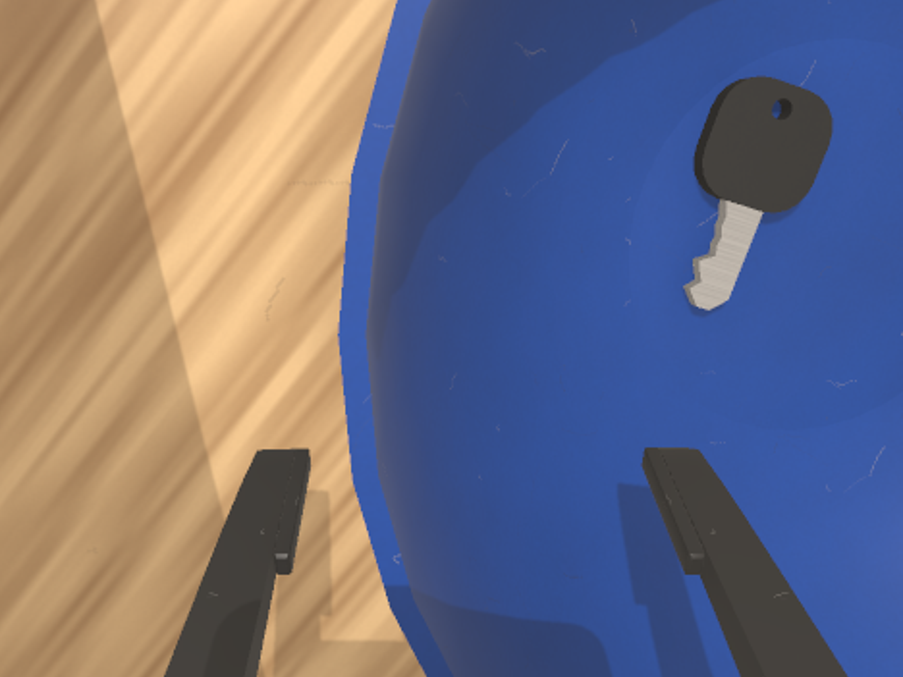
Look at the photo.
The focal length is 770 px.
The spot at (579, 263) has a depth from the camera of 5.9 inches.
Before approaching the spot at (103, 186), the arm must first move 2.7 inches left and 1.4 inches up.
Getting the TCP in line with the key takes 2.1 inches right and 1.5 inches up.
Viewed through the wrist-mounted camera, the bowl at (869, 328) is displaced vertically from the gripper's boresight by 0.2 inches up.
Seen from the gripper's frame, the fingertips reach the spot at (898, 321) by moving 3.6 inches right, 0.2 inches up and 1.5 inches forward.
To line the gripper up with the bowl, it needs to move 3.4 inches right.
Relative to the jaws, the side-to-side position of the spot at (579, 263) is 0.9 inches right.
